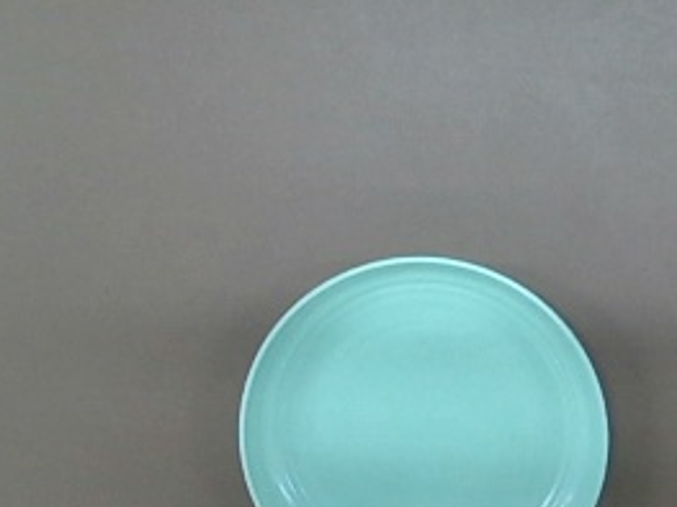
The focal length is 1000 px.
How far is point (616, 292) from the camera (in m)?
0.537
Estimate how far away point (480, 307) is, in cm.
53.5
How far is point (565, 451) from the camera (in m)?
0.541
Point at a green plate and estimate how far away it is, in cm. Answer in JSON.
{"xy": [420, 402], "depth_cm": 54.9}
